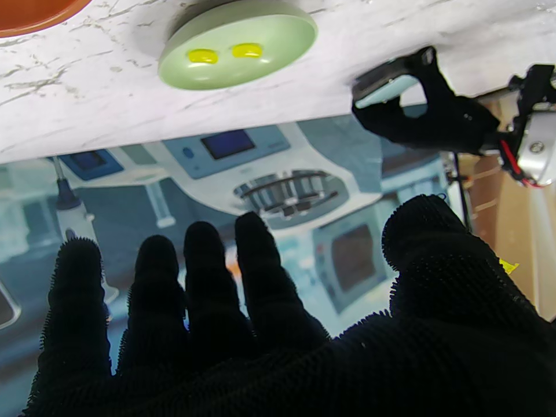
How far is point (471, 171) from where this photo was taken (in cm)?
143.4

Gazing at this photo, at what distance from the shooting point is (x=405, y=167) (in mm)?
1127

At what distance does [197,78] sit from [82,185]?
46.0 centimetres

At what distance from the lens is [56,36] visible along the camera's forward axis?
0.489 ft

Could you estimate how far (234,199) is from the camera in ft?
2.44

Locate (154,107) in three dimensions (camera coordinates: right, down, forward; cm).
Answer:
(-12.0, -9.9, 29.7)

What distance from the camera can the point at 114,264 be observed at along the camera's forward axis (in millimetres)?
560

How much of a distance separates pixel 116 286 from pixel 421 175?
103.4cm

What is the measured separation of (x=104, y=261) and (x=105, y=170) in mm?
177

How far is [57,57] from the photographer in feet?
0.55

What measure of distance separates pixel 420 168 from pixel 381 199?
0.793 feet

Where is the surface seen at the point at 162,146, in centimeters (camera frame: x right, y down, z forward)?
(-25.3, -13.5, 66.5)

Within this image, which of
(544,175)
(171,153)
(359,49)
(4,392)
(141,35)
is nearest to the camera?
(141,35)

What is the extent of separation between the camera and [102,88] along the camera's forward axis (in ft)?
0.73

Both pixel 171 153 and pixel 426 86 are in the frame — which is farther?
pixel 171 153

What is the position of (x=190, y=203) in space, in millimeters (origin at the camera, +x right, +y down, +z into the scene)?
(-194, -11, 676)

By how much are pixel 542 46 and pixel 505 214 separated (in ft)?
4.30

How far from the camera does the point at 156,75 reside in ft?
0.75

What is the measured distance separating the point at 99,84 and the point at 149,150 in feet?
1.50

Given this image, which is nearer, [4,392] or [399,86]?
[399,86]

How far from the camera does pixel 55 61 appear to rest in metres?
0.17

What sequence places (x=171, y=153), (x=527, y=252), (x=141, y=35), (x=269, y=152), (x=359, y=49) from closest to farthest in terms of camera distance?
(x=141, y=35), (x=359, y=49), (x=171, y=153), (x=269, y=152), (x=527, y=252)

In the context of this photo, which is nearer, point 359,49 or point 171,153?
point 359,49
